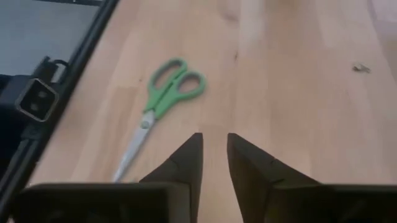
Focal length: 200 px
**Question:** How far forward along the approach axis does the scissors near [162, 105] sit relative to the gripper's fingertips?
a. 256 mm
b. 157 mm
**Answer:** b. 157 mm

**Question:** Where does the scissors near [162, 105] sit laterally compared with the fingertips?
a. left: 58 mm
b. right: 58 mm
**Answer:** a. left: 58 mm

